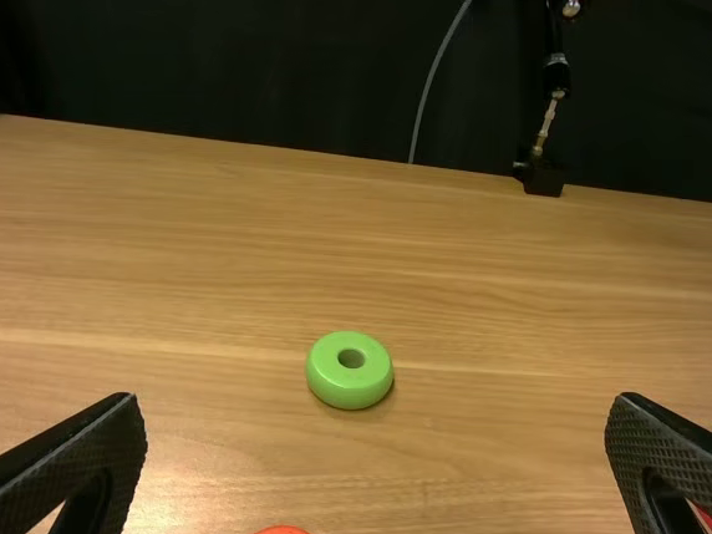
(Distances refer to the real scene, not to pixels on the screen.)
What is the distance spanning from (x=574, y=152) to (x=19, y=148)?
693 mm

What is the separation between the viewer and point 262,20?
22.56 inches

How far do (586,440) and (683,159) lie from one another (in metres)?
0.608

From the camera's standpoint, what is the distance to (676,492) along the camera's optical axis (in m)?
0.064

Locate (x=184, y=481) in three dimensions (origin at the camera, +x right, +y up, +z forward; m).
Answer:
(-0.082, -0.103, 0.236)

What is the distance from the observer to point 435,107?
636 mm

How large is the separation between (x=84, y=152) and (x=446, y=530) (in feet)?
1.636

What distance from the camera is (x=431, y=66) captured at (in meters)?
0.607

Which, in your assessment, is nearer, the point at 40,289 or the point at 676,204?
the point at 40,289

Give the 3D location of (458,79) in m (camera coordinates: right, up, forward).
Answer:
(0.132, 0.242, 0.618)

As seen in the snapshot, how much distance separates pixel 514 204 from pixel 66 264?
446 millimetres

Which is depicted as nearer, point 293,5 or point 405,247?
point 405,247

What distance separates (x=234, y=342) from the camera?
0.317m

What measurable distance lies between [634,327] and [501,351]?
0.131m

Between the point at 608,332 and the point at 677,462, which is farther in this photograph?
the point at 608,332

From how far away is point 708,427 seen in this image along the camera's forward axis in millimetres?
309

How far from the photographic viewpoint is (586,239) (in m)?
0.507

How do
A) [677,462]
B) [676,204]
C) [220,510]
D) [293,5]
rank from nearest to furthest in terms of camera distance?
[677,462] → [220,510] → [293,5] → [676,204]

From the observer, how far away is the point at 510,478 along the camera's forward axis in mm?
260

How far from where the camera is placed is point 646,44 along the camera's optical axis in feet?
2.038

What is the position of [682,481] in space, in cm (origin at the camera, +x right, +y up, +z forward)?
(4.3, -2.8, 6.2)

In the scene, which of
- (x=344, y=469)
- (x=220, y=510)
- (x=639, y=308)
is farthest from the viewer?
(x=639, y=308)

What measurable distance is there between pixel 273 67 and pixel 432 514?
537mm
